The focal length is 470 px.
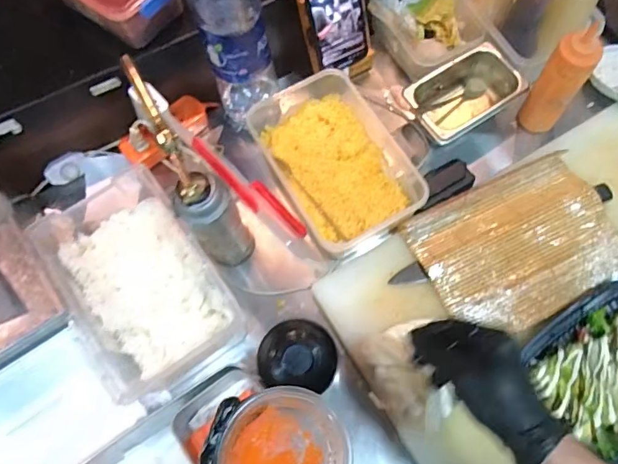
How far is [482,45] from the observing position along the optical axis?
0.69 m

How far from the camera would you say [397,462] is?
0.58 metres

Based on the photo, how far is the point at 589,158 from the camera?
67.3 cm

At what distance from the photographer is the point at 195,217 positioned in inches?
21.17

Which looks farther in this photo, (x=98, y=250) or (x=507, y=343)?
(x=98, y=250)

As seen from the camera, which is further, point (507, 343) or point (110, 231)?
point (110, 231)

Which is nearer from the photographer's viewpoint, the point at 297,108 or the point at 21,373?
the point at 21,373

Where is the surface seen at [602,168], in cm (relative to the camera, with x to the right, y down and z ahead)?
(43.5, -9.4, 67.9)

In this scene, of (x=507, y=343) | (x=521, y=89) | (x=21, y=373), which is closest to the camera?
(x=507, y=343)

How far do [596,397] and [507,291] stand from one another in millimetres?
160

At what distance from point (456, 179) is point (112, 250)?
0.48 m

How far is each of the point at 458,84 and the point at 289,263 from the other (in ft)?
1.24

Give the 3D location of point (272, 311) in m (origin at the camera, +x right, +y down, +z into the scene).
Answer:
(-0.048, 0.109, 0.647)

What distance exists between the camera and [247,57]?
0.60 metres

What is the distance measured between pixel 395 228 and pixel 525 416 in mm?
337

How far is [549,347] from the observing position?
1.889 feet

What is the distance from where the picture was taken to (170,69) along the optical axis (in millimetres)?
696

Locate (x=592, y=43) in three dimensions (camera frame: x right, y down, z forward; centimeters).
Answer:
(35.0, -23.3, 57.0)

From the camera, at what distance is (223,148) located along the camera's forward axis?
73.6cm

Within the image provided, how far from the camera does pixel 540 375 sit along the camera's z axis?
535 mm

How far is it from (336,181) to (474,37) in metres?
0.32

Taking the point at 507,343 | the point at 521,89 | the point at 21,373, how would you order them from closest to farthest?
the point at 507,343 < the point at 21,373 < the point at 521,89

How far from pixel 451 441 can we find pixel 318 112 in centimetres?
48.8
